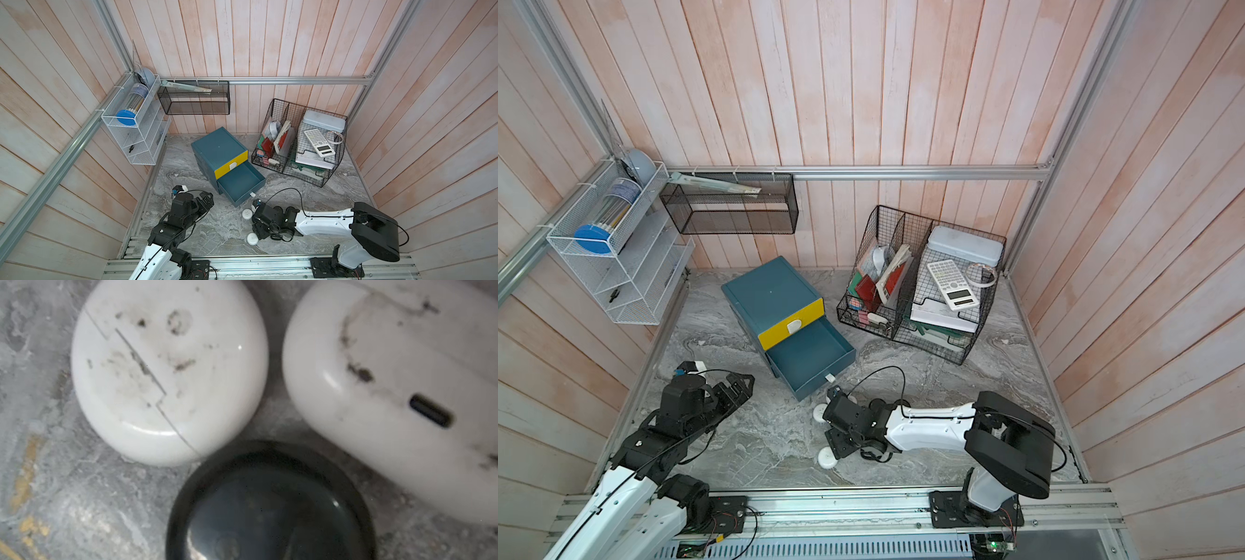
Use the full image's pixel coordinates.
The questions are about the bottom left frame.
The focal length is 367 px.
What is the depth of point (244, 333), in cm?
8.3
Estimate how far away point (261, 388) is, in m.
0.088
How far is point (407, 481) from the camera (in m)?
0.077
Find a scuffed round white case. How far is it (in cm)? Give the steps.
Position in the image: (168, 358)
Edge pixels: (72, 381), (266, 334)
Size in pixels = sqrt((266 - 72)**2 + (381 - 334)**2) = 200 px
Actual size ~ 4.8 cm
Distance = focal length * actual size / size in pixels = 367 * 4.8 / 200 = 8.8 cm
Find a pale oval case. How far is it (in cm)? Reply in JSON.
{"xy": [448, 385], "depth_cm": 7.0}
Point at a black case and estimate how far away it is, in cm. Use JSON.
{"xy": [271, 550], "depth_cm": 8.0}
